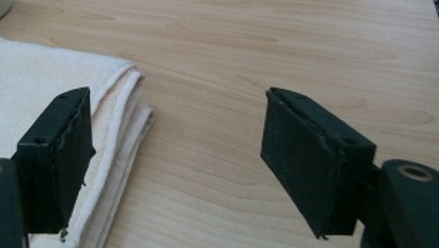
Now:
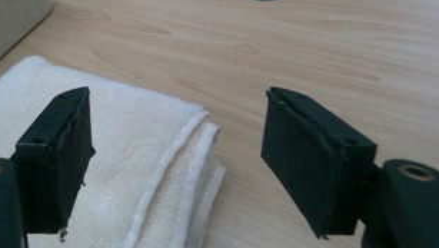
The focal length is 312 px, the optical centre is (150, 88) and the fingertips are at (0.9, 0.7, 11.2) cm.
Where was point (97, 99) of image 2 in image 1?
[47, 61]
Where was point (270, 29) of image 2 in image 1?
[196, 10]
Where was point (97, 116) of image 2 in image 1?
[47, 74]
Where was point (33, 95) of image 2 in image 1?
out of view
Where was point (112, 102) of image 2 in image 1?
[58, 62]
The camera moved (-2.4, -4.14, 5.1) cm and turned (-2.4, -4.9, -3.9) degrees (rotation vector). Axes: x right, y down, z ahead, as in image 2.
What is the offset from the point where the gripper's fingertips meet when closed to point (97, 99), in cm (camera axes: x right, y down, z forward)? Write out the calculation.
Same point in image 1: (47, 61)
Lens distortion: small
With the camera's turn undone = (47, 61) rotated by (2.4, 4.9, 3.9) degrees = (78, 43)
Shift in y = 43 - 99 = -56 px
Pixels from centre = 43 - 88 = -45 px
Depth = (focal length · move down - pixels from centre · move ahead) / shift = (312 · (-4.14) - (-45) · 5.1) / (-56) = (-1291.68 - (-229.5)) / (-56) = -1062.18 / (-56) = 19.0 cm
Right of the camera = (x - centre x) · depth / focal length = (97 - 150) · 19.0 / 312 = -3.2 cm
Down from the camera = (y - centre y) · depth / focal length = (99 - 88) · 19.0 / 312 = 0.7 cm
From the fingertips = (right, down, depth) - fingertips = (-3.2, 0.7, 19.0) - (0.9, 0.7, 11.2) = (-4.1, 0.0, 7.8) cm
Is that point where the fingertips would close? no
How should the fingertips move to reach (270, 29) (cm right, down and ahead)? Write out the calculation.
Same point in image 1: (196, 10)
Lens distortion: small
With the camera's turn undone = (196, 10) rotated by (2.4, 4.9, 3.9) degrees = (230, -1)
Shift in x = 230 - 270 = -40 px
Pixels from centre = 230 - 150 = 80 px
Depth = (focal length · move right - pixels from centre · move ahead) / shift = (312 · (-2.4) - 80 · 5.1) / (-40) = (-748.8 - 408) / (-40) = -1156.8 / (-40) = 28.9 cm
Right of the camera = (x - centre x) · depth / focal length = (270 - 150) · 28.9 / 312 = 11.1 cm
Down from the camera = (y - centre y) · depth / focal length = (29 - 88) · 28.9 / 312 = -5.5 cm
From the fingertips = (right, down, depth) - fingertips = (11.1, -5.5, 28.9) - (0.9, 0.7, 11.2) = (10.2, -6.2, 17.7) cm
Is that point where the fingertips would close? no
